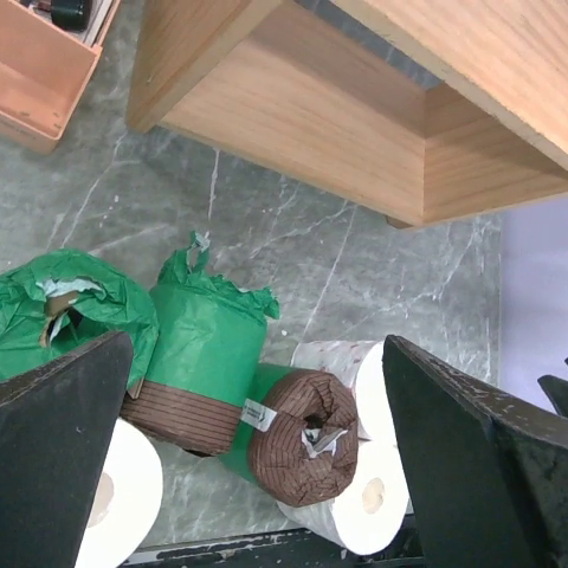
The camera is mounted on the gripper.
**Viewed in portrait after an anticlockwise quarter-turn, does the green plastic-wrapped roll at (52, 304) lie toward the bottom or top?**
Bottom

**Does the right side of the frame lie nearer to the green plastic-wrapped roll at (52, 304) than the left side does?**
No

